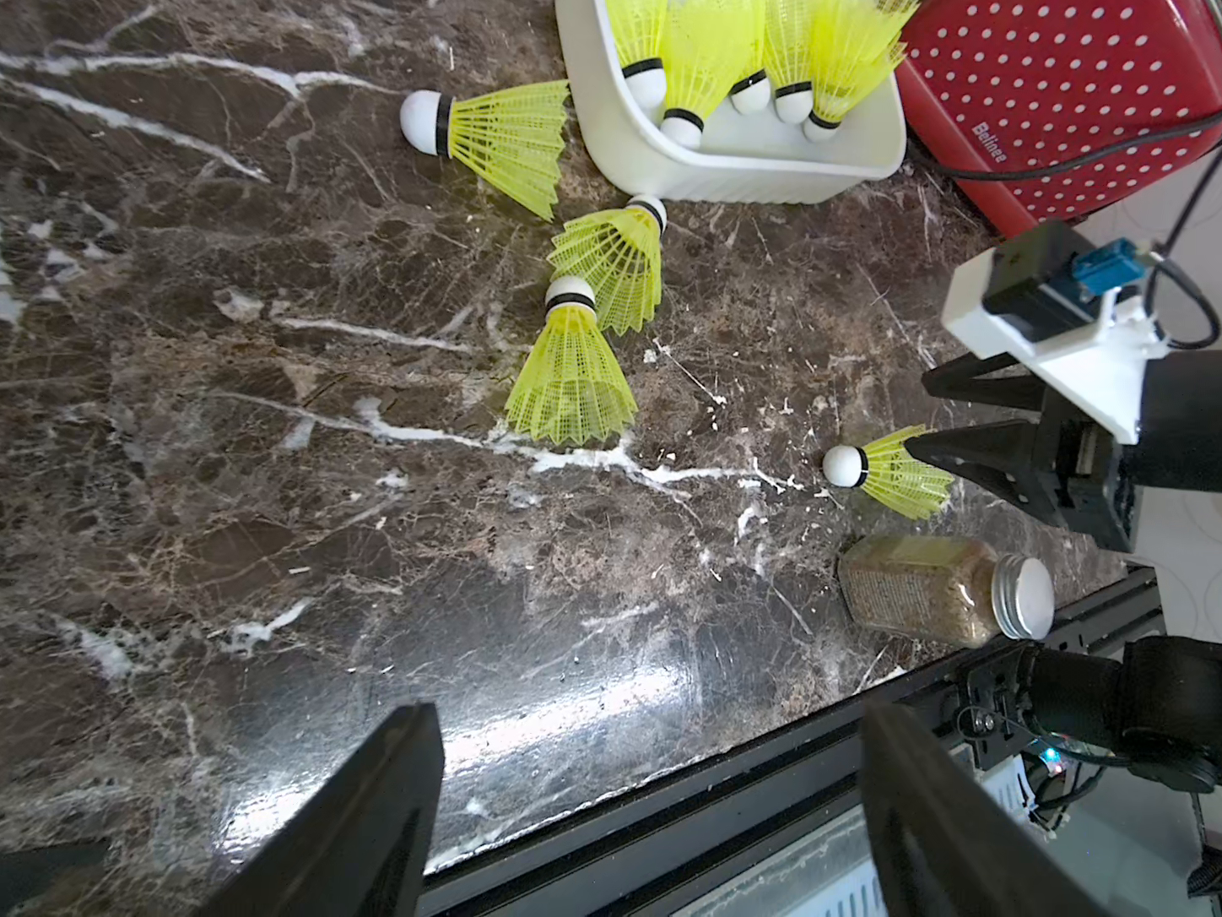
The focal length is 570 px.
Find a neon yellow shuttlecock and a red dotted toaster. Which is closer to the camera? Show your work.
Neon yellow shuttlecock: pixel (495, 130), depth ≈ 26.9 cm
Red dotted toaster: pixel (1069, 46), depth ≈ 42.1 cm
Depths: 26.9 < 42.1
Closer to the camera: neon yellow shuttlecock
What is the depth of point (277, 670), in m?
0.228
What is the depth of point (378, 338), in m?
0.265
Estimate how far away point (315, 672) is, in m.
0.234
